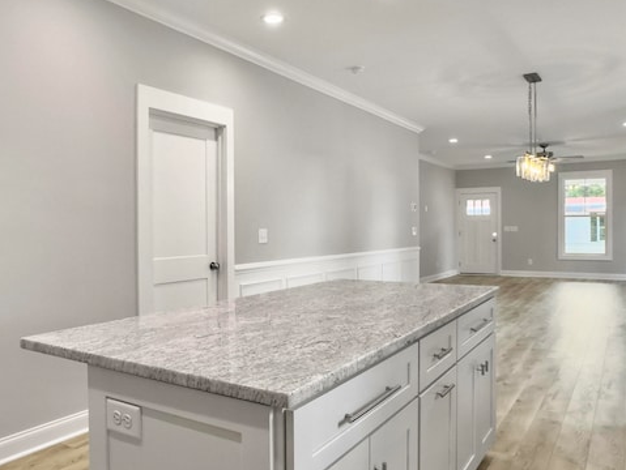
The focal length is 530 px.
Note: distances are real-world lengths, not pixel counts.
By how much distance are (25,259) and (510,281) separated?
10.00 m

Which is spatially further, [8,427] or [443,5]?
[443,5]

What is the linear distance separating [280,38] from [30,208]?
2224 mm

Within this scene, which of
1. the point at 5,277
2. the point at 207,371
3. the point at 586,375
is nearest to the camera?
the point at 207,371

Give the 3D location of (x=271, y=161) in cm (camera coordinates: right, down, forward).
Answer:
(-36, -63, 442)

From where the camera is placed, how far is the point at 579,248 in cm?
1150

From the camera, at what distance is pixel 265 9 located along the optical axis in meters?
3.41

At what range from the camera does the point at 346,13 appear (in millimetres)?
3495

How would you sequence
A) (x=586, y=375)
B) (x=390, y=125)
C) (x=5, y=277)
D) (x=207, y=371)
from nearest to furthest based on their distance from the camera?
1. (x=207, y=371)
2. (x=5, y=277)
3. (x=586, y=375)
4. (x=390, y=125)

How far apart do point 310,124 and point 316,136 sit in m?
0.15

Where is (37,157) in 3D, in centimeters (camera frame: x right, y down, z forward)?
(-144, -41, 265)

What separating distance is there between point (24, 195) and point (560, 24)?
11.8 ft

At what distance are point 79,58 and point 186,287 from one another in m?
1.63

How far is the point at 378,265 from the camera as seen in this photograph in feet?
20.4

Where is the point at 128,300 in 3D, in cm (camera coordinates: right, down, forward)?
(-113, 41, 317)

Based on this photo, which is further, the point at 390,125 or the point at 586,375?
the point at 390,125

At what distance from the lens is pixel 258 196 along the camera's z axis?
4.26m

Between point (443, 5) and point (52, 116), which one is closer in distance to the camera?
point (52, 116)

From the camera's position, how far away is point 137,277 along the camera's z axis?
3.21 meters

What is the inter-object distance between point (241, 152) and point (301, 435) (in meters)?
3.24

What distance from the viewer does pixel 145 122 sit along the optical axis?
323cm

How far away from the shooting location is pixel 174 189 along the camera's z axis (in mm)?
3554

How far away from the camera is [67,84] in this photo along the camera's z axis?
2795 millimetres
